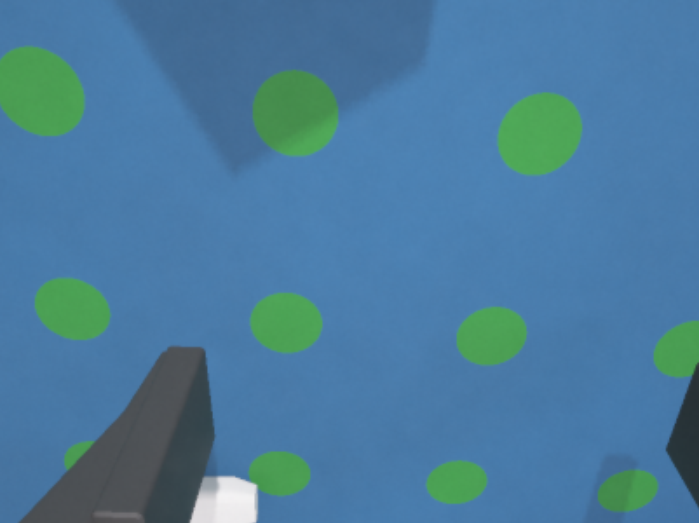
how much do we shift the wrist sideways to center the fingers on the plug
Left 2.1 inches.
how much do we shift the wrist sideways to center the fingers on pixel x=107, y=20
Left 2.5 inches.
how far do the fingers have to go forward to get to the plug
0.4 inches.
